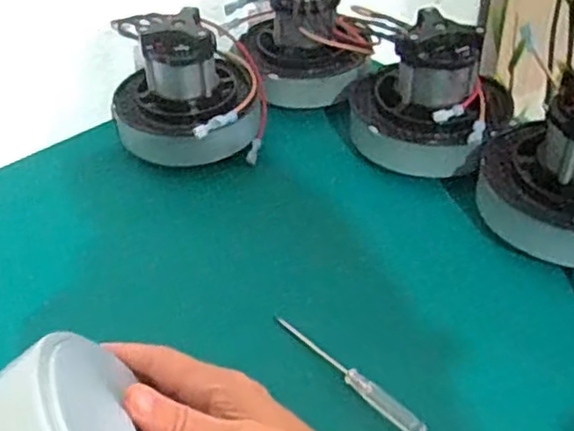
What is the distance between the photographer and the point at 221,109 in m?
0.569

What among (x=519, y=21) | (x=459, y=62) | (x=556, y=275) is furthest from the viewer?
(x=519, y=21)

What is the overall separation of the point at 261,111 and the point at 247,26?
0.156 meters

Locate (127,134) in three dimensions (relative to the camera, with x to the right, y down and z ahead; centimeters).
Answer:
(-13.9, -7.1, 57.6)

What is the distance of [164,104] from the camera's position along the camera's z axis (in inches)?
22.34

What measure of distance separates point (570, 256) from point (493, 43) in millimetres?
604

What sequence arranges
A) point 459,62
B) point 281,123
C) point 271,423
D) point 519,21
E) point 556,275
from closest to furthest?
point 271,423, point 556,275, point 459,62, point 281,123, point 519,21

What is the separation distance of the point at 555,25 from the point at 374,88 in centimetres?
57.8

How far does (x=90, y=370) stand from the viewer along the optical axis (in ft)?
0.980

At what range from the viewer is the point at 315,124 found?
63.6cm

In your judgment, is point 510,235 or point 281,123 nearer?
point 510,235

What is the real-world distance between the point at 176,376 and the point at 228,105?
288 millimetres

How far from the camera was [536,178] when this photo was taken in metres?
0.486

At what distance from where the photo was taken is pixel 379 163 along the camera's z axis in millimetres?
562

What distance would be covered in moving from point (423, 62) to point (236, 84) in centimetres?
16.0

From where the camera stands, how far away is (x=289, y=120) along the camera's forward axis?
636mm

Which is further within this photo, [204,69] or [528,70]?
[528,70]

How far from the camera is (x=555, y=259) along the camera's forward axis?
0.480 metres

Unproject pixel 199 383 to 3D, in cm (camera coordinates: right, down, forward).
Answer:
(-4.4, 8.3, 33.7)

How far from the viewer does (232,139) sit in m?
0.564

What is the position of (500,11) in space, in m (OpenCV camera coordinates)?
(0.296, -0.286, 0.971)

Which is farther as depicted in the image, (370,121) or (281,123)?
(281,123)
